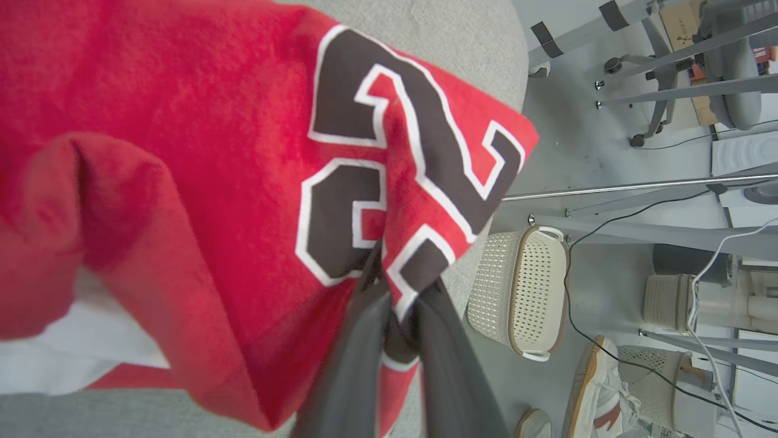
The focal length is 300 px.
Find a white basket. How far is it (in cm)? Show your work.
Location: (665, 298)
Edges: (664, 328), (669, 275)
Span in the image = √((669 − 664)² + (328 − 275)²) = 53 px
Physical span ≈ 34.3 cm
Distance from the camera = focal length × physical span / span in the image = 300 × 34.3 / 53 = 194.2 cm
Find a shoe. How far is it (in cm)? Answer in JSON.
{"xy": [598, 394], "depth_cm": 75.6}
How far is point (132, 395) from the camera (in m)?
0.131
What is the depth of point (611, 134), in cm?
186.0
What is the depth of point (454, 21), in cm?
24.5
